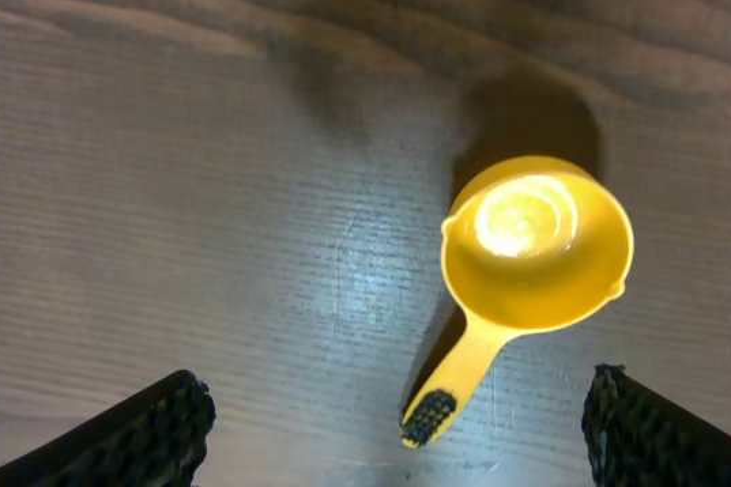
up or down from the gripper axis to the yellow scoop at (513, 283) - Down
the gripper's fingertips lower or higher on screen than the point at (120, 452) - Higher
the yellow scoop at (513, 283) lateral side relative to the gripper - Right
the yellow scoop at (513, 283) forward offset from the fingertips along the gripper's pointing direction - 8.5 centimetres
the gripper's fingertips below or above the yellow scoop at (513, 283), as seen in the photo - Below
